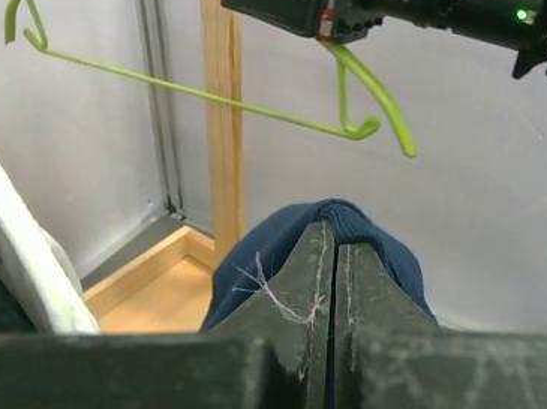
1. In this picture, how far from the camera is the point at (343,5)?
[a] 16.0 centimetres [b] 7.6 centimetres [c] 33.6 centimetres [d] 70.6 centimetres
c
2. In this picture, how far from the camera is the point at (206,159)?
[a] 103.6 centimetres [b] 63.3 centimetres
a
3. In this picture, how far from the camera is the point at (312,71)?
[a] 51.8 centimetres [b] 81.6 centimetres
b
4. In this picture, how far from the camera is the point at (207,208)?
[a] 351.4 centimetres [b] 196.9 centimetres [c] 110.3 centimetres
c
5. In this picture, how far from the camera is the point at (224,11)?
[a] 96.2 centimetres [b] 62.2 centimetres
b
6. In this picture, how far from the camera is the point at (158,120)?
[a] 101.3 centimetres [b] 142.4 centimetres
a
